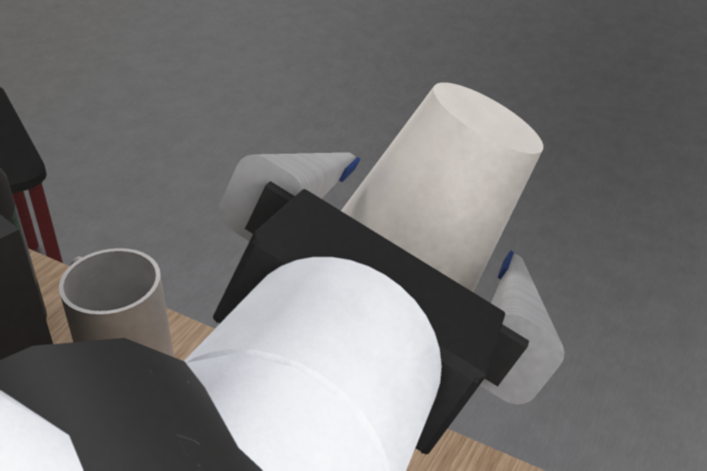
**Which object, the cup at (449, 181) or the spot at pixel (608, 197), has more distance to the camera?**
The spot at pixel (608, 197)

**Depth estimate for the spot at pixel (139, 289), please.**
62.4 cm

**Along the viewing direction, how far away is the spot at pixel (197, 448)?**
16.9 cm

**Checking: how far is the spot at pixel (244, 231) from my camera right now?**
35.9 cm

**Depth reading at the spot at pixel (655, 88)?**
284.0 cm

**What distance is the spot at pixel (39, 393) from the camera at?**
16.8 cm

